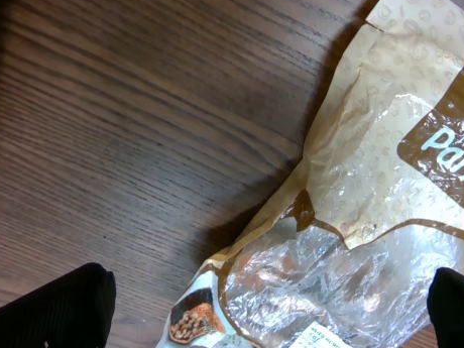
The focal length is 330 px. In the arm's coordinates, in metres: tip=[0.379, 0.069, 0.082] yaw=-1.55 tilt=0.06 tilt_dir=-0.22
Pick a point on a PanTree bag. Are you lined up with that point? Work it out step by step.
PanTree bag: at (436, 183)
Going straight down, the gripper lands at: (261, 166)
Offset right in the image ≈ 0.079 m
Offset up in the image ≈ 0.005 m (measured in the arm's xy plane; from this camera angle, the point appears below the landing spot)
Image right, in the arm's axes = (cos(yaw), sin(yaw)) = (cos(-1.55), sin(-1.55)) = (0.021, -1.000)
Image up, in the arm's axes = (-sin(yaw), cos(yaw)) = (1.000, 0.021)
Move = offset right · image right + offset up · image up = 0.079 · (0.021, -1.000) + 0.005 · (1.000, 0.021) = (0.007, -0.079) m
Goal = tip + move = (0.379, 0.069) + (0.007, -0.079) = (0.386, -0.010) m
Distance to move = √(0.007² + (-0.079)²) = 0.079 m
Lined up (within 0.02 m)? 0.079 ≥ 0.02, so no
